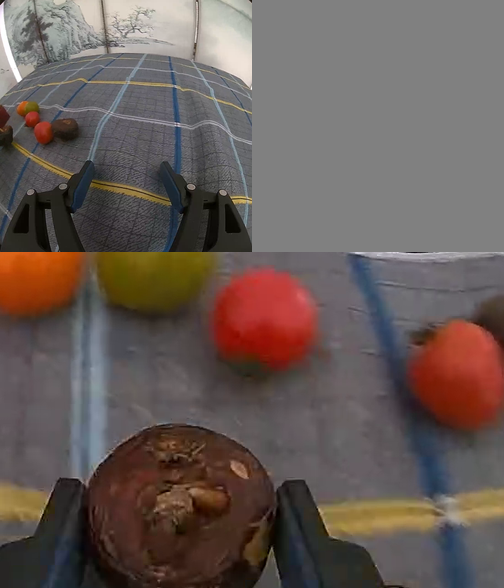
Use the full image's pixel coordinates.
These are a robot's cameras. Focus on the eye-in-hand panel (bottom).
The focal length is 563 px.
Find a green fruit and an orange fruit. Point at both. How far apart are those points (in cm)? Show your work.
Green fruit: pixel (155, 255), depth: about 16.2 cm
Orange fruit: pixel (28, 253), depth: about 15.8 cm
Gap in the image plane: about 3.7 cm
Depth gap = 16.2 - 15.8 = 0.4 cm
Distance = sqrt(gap in the image plane^2 + depth gap^2) = sqrt(3.7^2 + 0.4^2) = 3.7 cm
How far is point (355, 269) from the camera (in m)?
0.21
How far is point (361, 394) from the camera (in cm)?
17.2
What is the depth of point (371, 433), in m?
0.16
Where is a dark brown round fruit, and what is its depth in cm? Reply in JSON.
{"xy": [183, 523], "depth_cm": 9.9}
